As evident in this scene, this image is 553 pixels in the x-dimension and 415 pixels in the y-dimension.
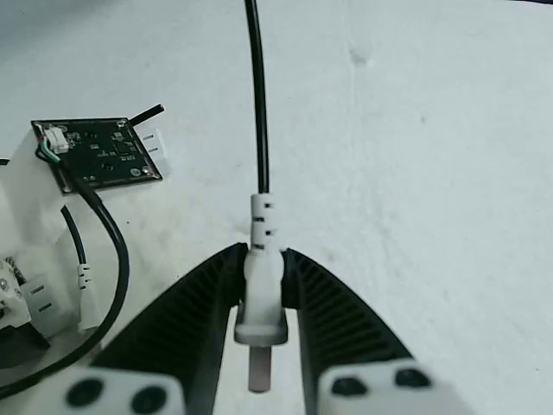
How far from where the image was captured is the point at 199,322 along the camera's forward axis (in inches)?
3.81

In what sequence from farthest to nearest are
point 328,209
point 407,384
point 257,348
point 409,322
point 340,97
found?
point 340,97, point 328,209, point 409,322, point 257,348, point 407,384

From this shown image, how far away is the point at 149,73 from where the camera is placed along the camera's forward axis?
1.100ft

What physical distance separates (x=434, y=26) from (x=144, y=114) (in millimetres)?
306

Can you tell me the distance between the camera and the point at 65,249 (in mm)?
251

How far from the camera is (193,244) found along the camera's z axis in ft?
0.86

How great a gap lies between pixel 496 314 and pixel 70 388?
0.26 meters

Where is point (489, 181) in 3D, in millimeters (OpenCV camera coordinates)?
(164, -21, 312)

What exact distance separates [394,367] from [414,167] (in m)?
0.25

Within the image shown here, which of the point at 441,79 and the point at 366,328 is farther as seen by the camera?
the point at 441,79

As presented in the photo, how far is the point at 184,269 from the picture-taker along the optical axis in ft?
0.83

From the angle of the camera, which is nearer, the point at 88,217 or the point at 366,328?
the point at 366,328

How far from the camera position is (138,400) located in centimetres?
7.1

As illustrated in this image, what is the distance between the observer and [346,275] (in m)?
0.26

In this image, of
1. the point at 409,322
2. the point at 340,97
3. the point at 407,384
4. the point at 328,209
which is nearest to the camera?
the point at 407,384

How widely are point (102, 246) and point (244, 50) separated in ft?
0.71

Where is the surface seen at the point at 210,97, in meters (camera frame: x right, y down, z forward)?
(-0.062, -0.093, 0.329)

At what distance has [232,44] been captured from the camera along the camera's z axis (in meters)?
0.36

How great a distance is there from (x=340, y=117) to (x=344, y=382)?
28.0 cm

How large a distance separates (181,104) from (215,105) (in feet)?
0.09

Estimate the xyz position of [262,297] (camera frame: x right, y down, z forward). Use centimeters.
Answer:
(-0.7, 2.8, 12.0)

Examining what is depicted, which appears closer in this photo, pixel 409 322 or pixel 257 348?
pixel 257 348

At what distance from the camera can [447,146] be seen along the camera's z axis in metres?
0.33
